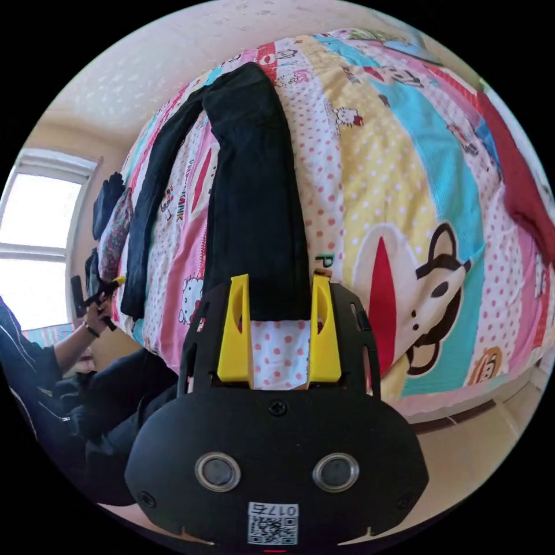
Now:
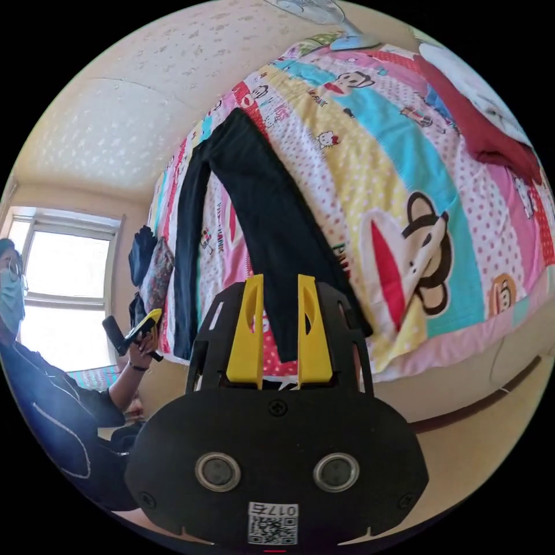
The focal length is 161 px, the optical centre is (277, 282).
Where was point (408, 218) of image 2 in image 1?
[429, 254]
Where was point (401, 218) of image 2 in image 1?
[420, 251]
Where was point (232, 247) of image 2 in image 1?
[190, 218]
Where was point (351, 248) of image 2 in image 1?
[342, 266]
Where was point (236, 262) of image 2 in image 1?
[192, 239]
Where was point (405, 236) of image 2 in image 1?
[419, 275]
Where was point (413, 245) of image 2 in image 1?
[422, 290]
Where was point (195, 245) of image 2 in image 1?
[155, 205]
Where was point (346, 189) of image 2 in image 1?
[355, 184]
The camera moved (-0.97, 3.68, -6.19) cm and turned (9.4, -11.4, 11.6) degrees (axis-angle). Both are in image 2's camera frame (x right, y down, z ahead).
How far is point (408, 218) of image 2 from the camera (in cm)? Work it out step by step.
Match in image 1: (429, 254)
Lens distortion: too large to triangulate
Estimated depth ~ 14.3 cm
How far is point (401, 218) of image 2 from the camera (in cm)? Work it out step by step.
Match in image 1: (420, 251)
Lens distortion: too large to triangulate
Estimated depth ~ 14.9 cm
